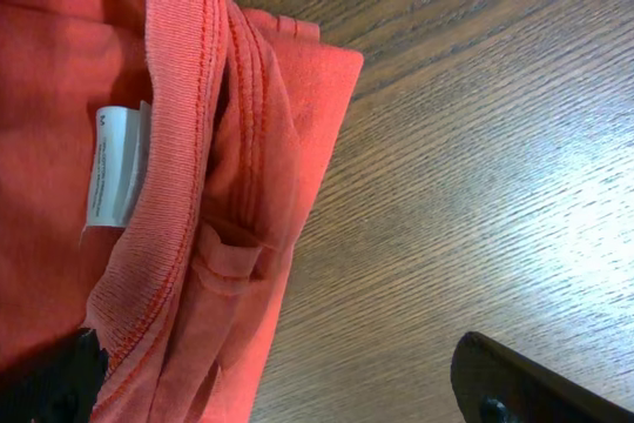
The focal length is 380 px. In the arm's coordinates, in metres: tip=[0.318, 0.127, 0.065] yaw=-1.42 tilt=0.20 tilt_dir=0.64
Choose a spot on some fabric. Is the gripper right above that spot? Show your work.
Fabric: pixel (172, 282)
Spot straight below the gripper: (293, 246)
Gap right in the picture ≈ -0.030 m
Gap up in the picture ≈ 0.012 m (measured in the arm's xy plane; from this camera angle, the point appears below the landing spot)
Picture right, in the arm's axes = (cos(yaw), sin(yaw)) = (cos(-1.42), sin(-1.42)) = (0.150, -0.989)
Picture up, in the arm's axes = (-sin(yaw), cos(yaw)) = (0.989, 0.150)
Move = gap right * picture right + gap up * picture up = -0.030 * (0.150, -0.989) + 0.012 * (0.989, 0.150) = (0.007, 0.031) m
Goal = tip + move = (0.318, 0.127) + (0.007, 0.031) = (0.325, 0.158) m
Distance to move = sqrt(0.007^2 + 0.031^2) = 0.032 m
Lined up (within 0.02 m)? 0.032 >= 0.02, so no
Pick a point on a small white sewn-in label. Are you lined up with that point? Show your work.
Small white sewn-in label: pixel (122, 123)
Spot straight below the gripper: (293, 246)
Gap right in the picture ≈ -0.045 m
Gap up in the picture ≈ 0.053 m
Picture right, in the arm's axes = (cos(yaw), sin(yaw)) = (cos(-1.42), sin(-1.42)) = (0.150, -0.989)
Picture up, in the arm's axes = (-sin(yaw), cos(yaw)) = (0.989, 0.150)
Move = gap right * picture right + gap up * picture up = -0.045 * (0.150, -0.989) + 0.053 * (0.989, 0.150) = (0.046, 0.052) m
Goal = tip + move = (0.318, 0.127) + (0.046, 0.052) = (0.364, 0.179) m
Distance to move = sqrt(0.046^2 + 0.052^2) = 0.069 m
Lined up (within 0.02 m)? 0.069 >= 0.02, so no
